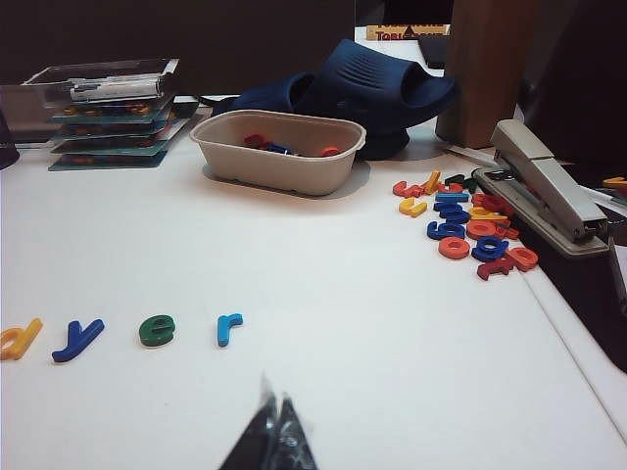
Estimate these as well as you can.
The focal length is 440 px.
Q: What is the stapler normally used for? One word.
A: Fastening
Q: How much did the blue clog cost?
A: Can't tell from the photo
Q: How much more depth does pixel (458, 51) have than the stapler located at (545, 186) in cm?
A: approximately 14 cm
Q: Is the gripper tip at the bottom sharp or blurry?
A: Somewhat blurry
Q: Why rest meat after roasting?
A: So it keeps its juices
